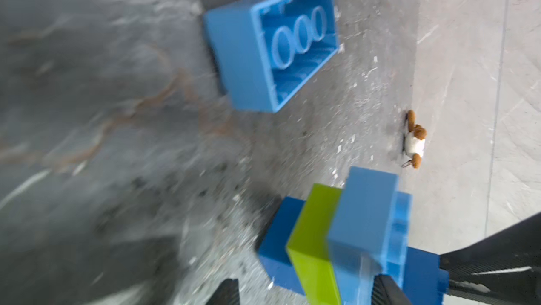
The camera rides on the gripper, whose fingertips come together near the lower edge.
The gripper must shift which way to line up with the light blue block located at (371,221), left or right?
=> right
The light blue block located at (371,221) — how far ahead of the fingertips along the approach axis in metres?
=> 0.021
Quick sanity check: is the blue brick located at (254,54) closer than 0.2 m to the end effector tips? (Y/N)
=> Y.
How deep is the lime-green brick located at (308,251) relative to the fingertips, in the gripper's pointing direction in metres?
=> 0.022
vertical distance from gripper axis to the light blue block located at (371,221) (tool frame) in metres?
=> up: 0.011
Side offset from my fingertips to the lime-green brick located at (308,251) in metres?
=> right: 0.001
